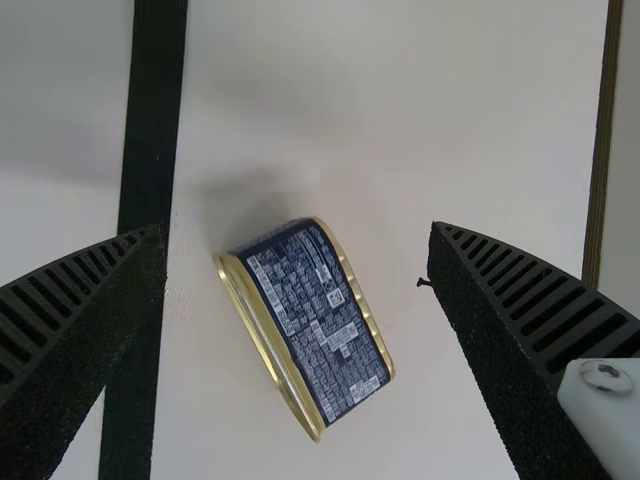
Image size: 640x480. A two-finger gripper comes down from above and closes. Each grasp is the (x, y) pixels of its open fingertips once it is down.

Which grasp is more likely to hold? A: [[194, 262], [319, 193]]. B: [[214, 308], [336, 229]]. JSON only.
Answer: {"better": "B", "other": "off_balance"}

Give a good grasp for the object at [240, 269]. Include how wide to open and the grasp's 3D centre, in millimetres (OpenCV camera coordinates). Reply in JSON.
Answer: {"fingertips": [[234, 357], [363, 284]], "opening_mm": 77, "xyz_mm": [-10, 41, 203]}

